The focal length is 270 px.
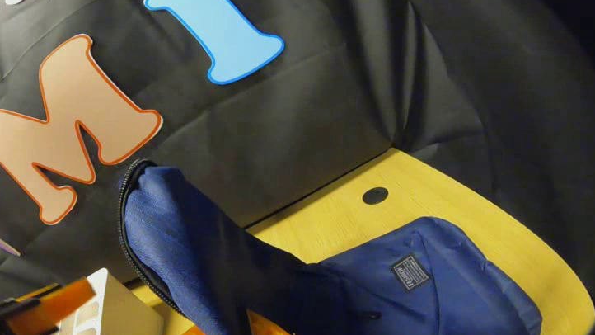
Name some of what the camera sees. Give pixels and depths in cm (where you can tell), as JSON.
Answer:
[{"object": "schoolbag", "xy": [435, 310]}, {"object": "tabletop", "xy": [452, 202], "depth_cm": 41.6}, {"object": "bookshelf", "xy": [105, 326], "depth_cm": 25.6}]

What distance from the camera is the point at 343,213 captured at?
1.749 ft

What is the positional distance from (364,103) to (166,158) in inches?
17.29

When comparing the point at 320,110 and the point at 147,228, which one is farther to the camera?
the point at 320,110

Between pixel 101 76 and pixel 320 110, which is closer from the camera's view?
pixel 101 76

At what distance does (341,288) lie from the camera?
282 millimetres

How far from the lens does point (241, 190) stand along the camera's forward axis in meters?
0.54

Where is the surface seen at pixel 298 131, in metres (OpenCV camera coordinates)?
(0.004, -0.083, 0.536)

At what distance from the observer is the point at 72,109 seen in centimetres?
34.0

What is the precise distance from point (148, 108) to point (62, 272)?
0.55 m

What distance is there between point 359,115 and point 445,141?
0.905ft

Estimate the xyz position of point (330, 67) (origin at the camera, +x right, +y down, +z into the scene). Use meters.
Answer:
(0.075, -0.232, 0.506)

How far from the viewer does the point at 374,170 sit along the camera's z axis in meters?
0.63

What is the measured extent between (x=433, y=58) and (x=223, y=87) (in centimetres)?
50.8

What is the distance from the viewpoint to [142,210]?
0.10 metres

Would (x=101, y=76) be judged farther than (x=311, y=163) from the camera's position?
No

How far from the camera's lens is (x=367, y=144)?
61.9 centimetres

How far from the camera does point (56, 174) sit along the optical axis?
0.36 metres
